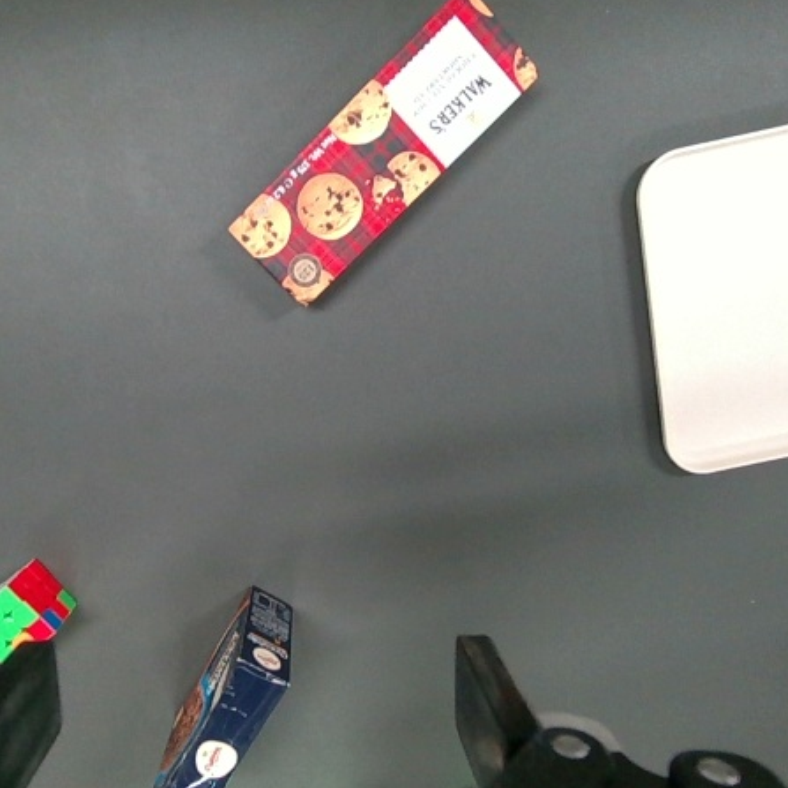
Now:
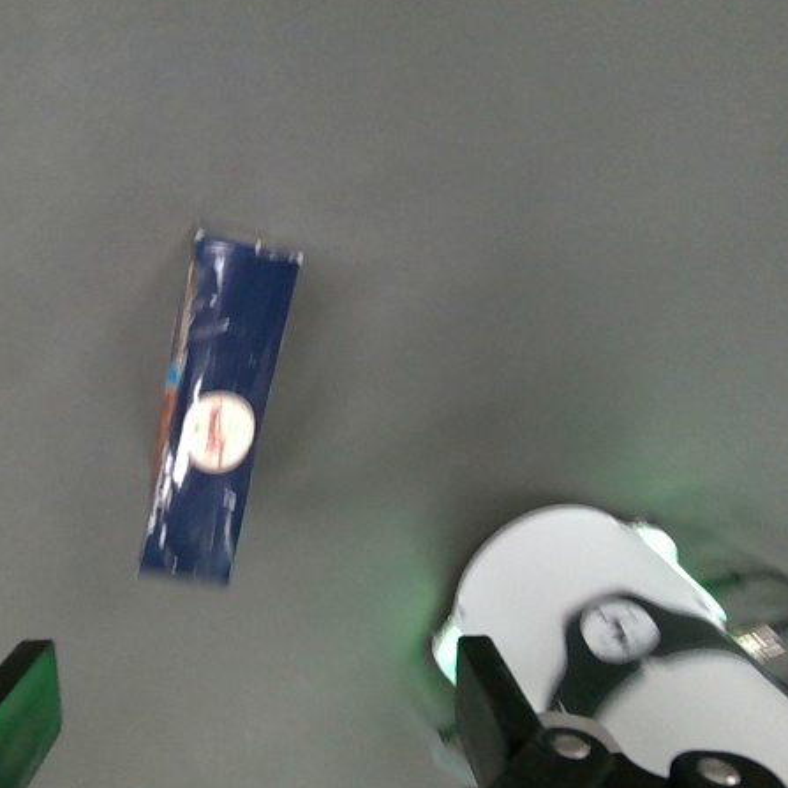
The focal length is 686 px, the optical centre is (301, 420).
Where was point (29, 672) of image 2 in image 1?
on the gripper
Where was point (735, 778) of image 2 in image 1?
on the gripper
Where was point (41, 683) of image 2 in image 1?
on the gripper
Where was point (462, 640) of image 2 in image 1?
on the gripper
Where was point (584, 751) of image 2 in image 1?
on the gripper
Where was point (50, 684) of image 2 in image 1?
on the gripper
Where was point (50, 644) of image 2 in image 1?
on the gripper
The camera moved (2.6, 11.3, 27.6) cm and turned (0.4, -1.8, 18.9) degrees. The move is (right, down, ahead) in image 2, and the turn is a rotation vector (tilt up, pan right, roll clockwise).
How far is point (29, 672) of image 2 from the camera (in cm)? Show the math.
In image 1: it moves with the camera, so can't triangulate
Estimated depth ≈ 13.4 cm
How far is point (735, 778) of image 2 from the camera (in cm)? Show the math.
In image 1: it moves with the camera, so can't triangulate
Estimated depth ≈ 9.2 cm
